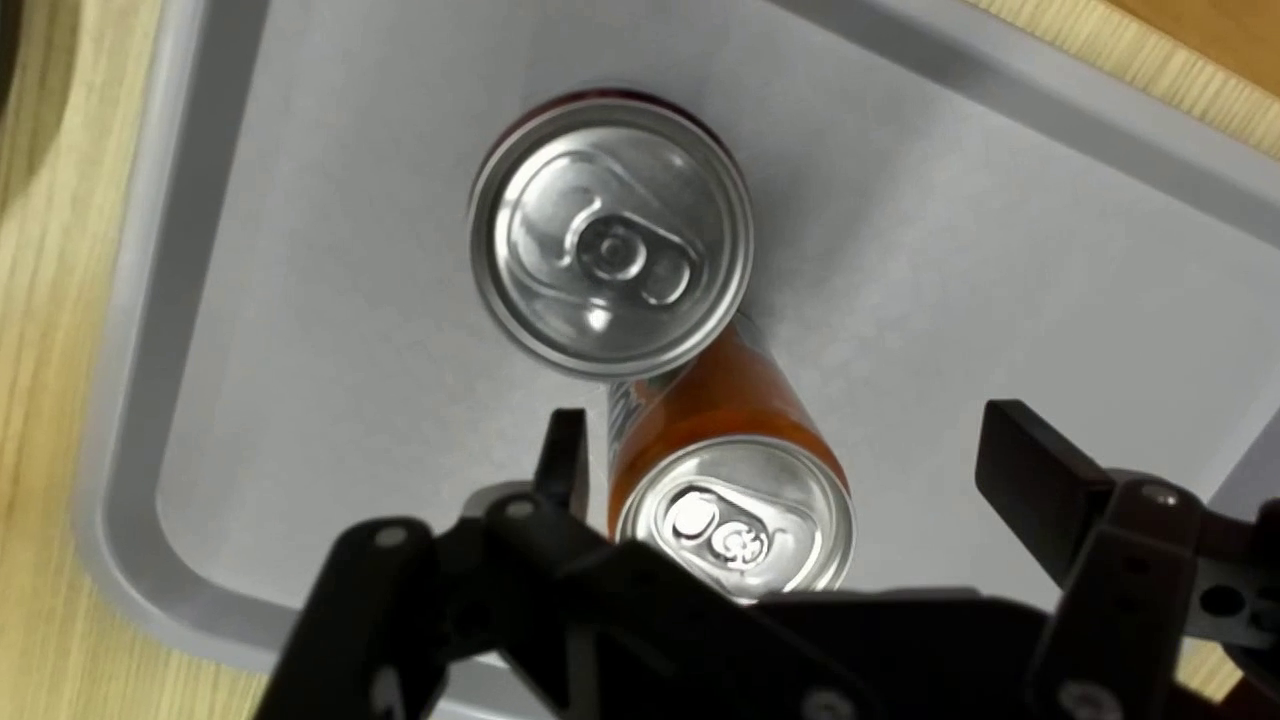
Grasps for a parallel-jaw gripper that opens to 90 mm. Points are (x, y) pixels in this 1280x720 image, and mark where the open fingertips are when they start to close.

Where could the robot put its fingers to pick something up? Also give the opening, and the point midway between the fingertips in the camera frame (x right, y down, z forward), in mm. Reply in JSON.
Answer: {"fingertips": [[445, 218], [777, 218]], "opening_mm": 75, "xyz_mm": [-8, -30, 165]}

